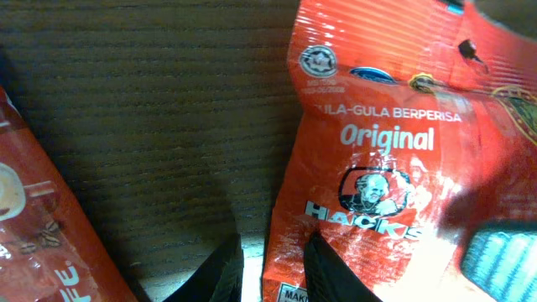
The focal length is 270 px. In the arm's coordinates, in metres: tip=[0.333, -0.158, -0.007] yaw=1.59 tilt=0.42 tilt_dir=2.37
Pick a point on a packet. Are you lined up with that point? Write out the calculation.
Packet: at (413, 166)
Spot straight below the gripper: (267, 247)
Gap right in the picture ≈ 0.042 m
Gap up in the picture ≈ 0.031 m
Picture right, in the arm's axes = (cos(yaw), sin(yaw)) = (cos(1.59), sin(1.59)) = (-0.019, 1.000)
Picture up, in the arm's axes = (-sin(yaw), cos(yaw)) = (-1.000, -0.019)
Move = gap right × picture right + gap up × picture up = 0.042 × (-0.019, 1.000) + 0.031 × (-1.000, -0.019) = (-0.032, 0.041) m
New position = tip + move = (0.333, -0.158) + (-0.032, 0.041) = (0.301, -0.117) m
Distance to move = √((-0.032)² + 0.041²) = 0.052 m
Lined up (within 0.02 m)? 0.052 ≥ 0.02, so no
